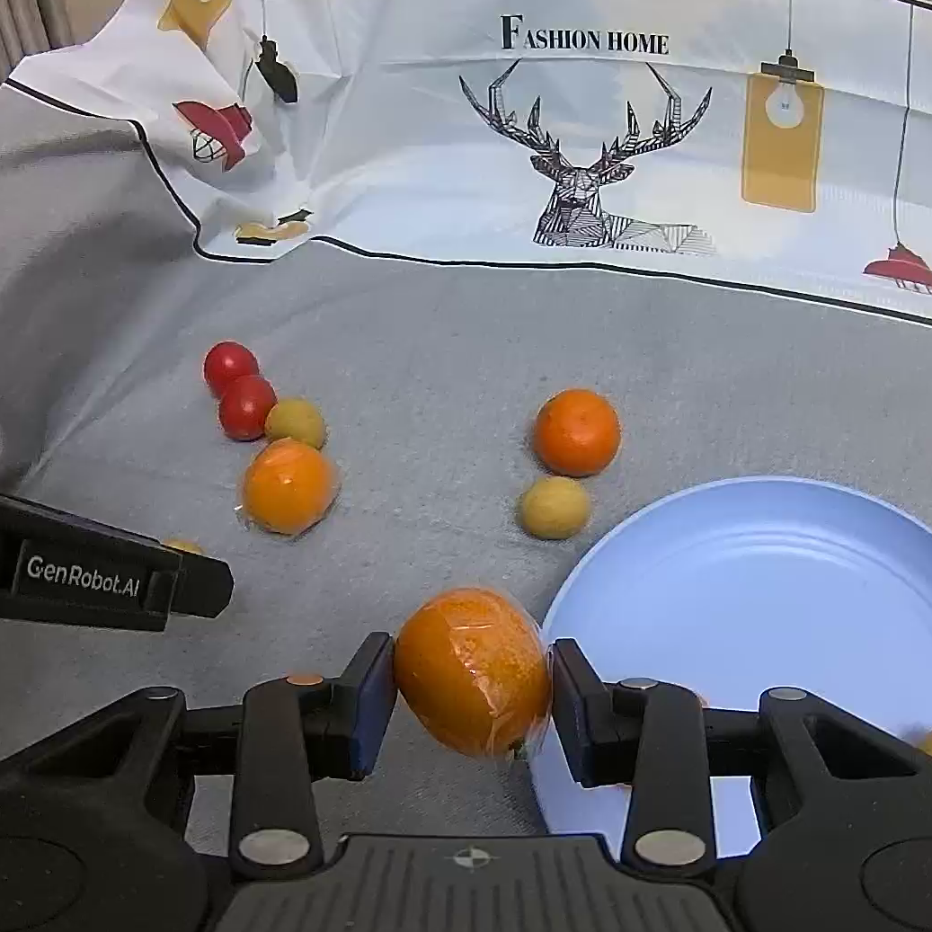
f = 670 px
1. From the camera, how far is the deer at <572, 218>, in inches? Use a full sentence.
Seen from the camera, the deer at <572, 218> lies at a depth of 18.3 inches.
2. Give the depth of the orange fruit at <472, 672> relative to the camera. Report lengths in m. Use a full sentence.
Along the camera's viewing axis, the orange fruit at <472, 672> is 0.128 metres out.
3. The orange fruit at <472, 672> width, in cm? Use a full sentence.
In reality, the orange fruit at <472, 672> is 3.1 centimetres wide.
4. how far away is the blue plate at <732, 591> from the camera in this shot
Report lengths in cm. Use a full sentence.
In this image, the depth of the blue plate at <732, 591> is roughly 25.7 centimetres.
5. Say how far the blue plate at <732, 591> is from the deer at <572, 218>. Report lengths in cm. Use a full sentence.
A string stretched from the blue plate at <732, 591> to the deer at <572, 218> would measure 32.1 centimetres.
